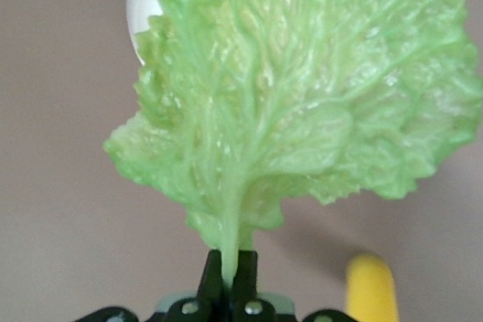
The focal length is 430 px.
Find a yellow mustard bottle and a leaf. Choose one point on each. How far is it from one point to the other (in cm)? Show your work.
Yellow mustard bottle: pixel (371, 297), depth: about 35.3 cm
Leaf: pixel (304, 76), depth: about 11.9 cm
Difference in the image plane: about 17.7 cm
Depth difference = 35.3 - 11.9 = 23.4 cm
Total distance = sqrt(difference in the image plane^2 + depth difference^2) = sqrt(17.7^2 + 23.4^2) = 29.3 cm
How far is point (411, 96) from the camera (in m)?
0.119
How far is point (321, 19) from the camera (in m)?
0.117
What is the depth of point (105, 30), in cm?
46.6
